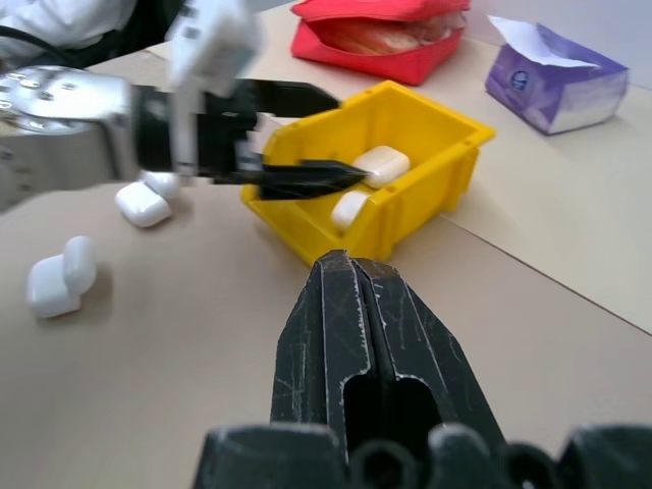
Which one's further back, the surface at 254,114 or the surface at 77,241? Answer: the surface at 77,241
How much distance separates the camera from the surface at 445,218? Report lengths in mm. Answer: 362 mm
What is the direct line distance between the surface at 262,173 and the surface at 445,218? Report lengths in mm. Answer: 183 mm
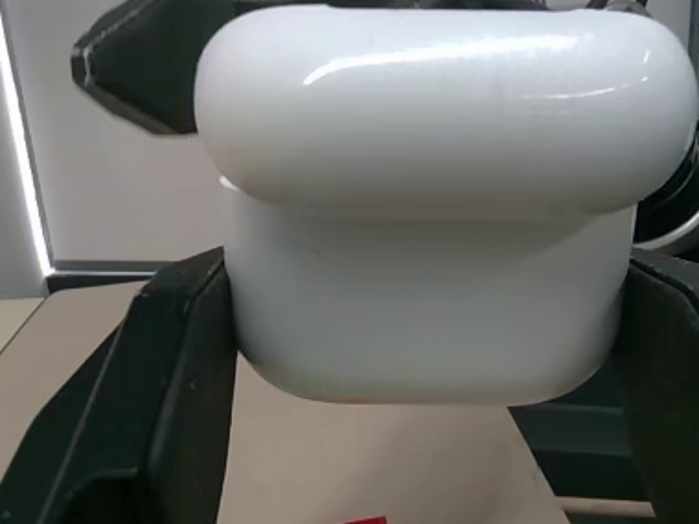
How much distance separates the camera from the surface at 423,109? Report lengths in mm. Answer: 70 mm
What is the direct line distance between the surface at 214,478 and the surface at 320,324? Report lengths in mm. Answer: 22 mm
